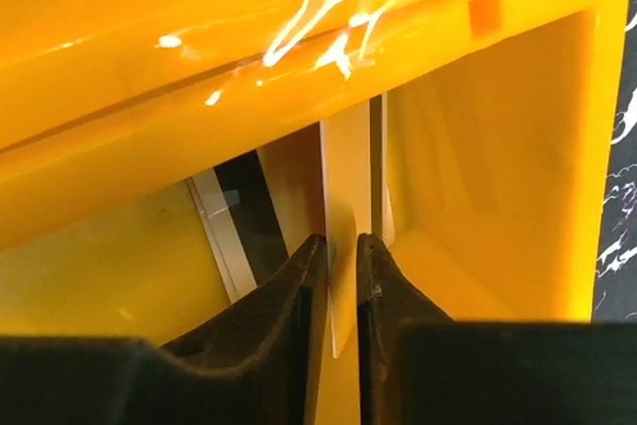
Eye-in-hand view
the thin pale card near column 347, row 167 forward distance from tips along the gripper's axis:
0.012m
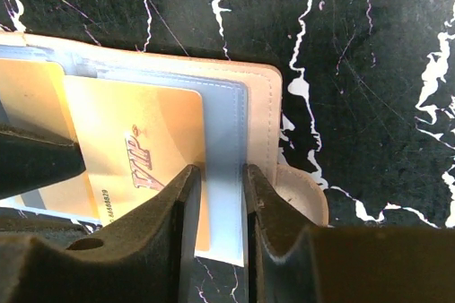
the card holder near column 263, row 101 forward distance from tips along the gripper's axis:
0.009m
